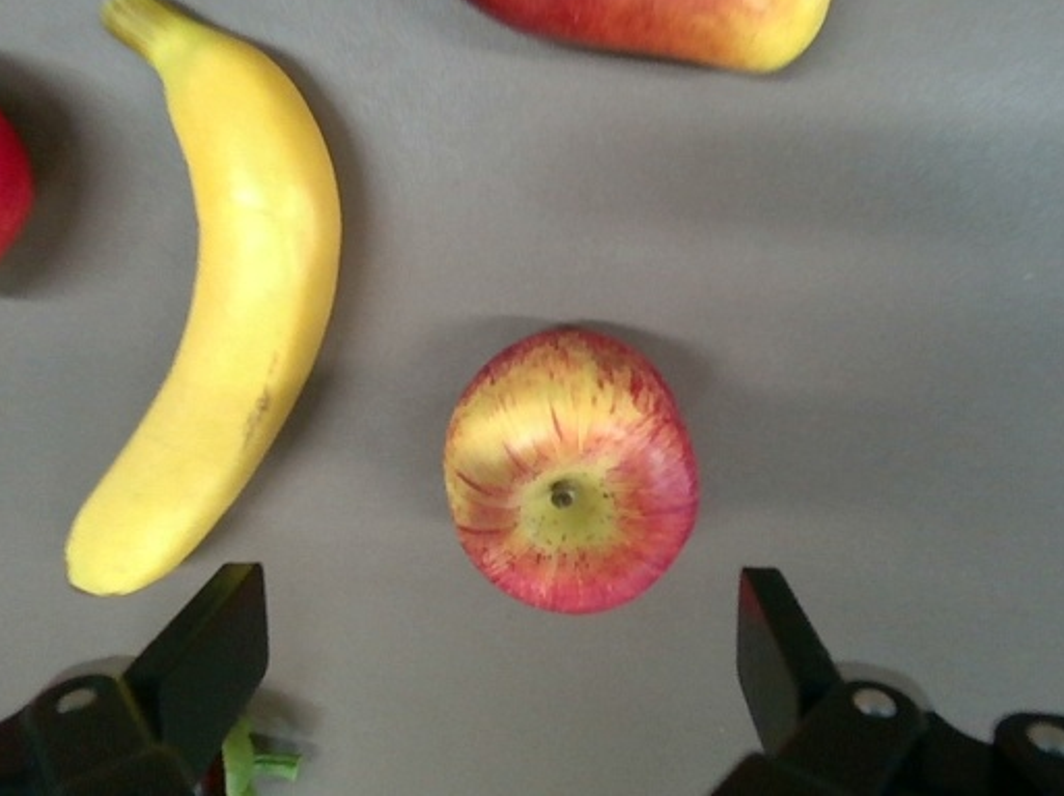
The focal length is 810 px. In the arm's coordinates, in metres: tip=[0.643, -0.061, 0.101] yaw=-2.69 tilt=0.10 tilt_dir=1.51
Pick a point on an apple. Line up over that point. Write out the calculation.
Apple: pixel (571, 498)
Spot straight below the gripper: (519, 523)
Gap right in the picture ≈ 0.014 m
Gap up in the picture ≈ 0.006 m
Picture right, in the arm's axes = (cos(yaw), sin(yaw)) = (cos(-2.69), sin(-2.69)) = (-0.900, -0.436)
Picture up, in the arm's axes = (-sin(yaw), cos(yaw)) = (0.436, -0.900)
Move = gap right × picture right + gap up × picture up = 0.014 × (-0.900, -0.436) + 0.006 × (0.436, -0.900) = (-0.010, -0.012) m
New position = tip + move = (0.643, -0.061) + (-0.010, -0.012) = (0.633, -0.073) m
Length of the move = √((-0.010)² + (-0.012)²) = 0.016 m
Lined up already (within 0.02 m)? 0.016 < 0.02, so yes
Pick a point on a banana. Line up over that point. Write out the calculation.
Banana: pixel (214, 338)
Spot straight below the gripper: (519, 523)
Gap right in the picture ≈ -0.086 m
Gap up in the picture ≈ 0.044 m
Picture right, in the arm's axes = (cos(yaw), sin(yaw)) = (cos(-2.69), sin(-2.69)) = (-0.900, -0.436)
Picture up, in the arm's axes = (-sin(yaw), cos(yaw)) = (0.436, -0.900)
Move = gap right × picture right + gap up × picture up = -0.086 × (-0.900, -0.436) + 0.044 × (0.436, -0.900) = (0.097, -0.002) m
New position = tip + move = (0.643, -0.061) + (0.097, -0.002) = (0.740, -0.063) m
Length of the move = √(0.097² + (-0.002)²) = 0.097 m
Lined up already (within 0.02 m)? 0.097 ≥ 0.02, so no
